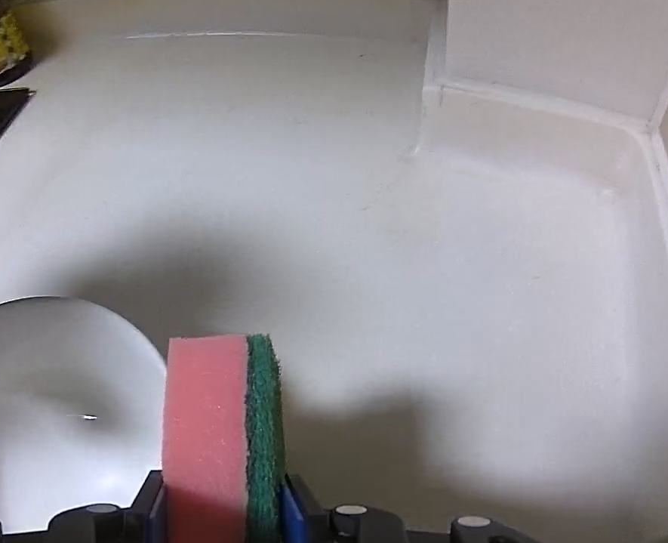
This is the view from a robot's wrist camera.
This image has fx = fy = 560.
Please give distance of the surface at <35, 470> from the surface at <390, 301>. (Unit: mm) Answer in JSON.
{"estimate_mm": 200}
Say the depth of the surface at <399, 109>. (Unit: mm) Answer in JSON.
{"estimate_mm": 406}
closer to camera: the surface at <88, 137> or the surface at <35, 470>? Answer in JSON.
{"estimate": "surface at <35, 470>"}
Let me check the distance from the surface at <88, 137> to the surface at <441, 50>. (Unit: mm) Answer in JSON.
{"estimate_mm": 267}
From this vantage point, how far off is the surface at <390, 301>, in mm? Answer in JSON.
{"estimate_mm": 309}
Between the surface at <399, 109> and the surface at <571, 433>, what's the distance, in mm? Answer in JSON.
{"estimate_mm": 254}
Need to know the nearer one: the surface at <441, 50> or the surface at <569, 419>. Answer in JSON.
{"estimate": "surface at <569, 419>"}
